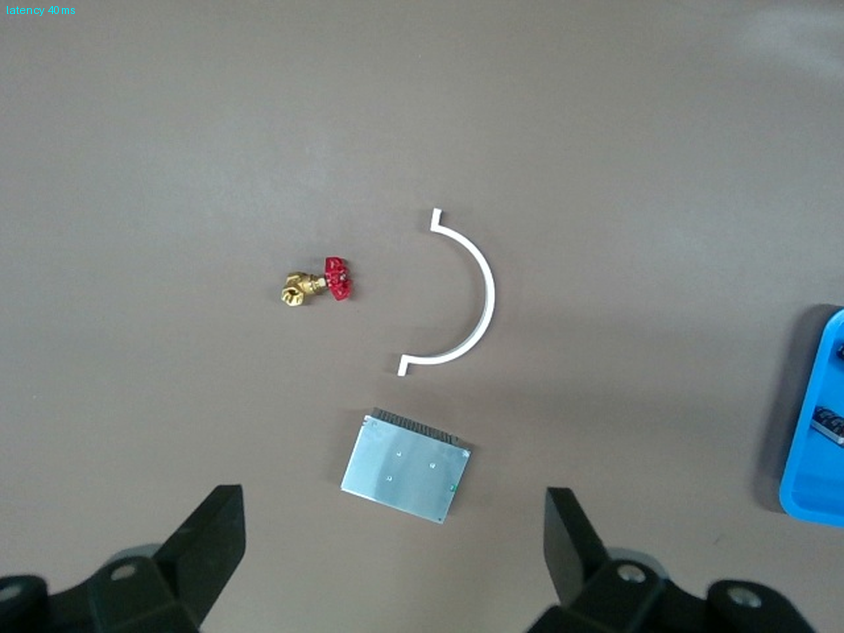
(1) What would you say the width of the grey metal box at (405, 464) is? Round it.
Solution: Somewhere near 0.13 m.
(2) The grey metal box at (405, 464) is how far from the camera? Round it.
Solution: It's 0.60 m away.
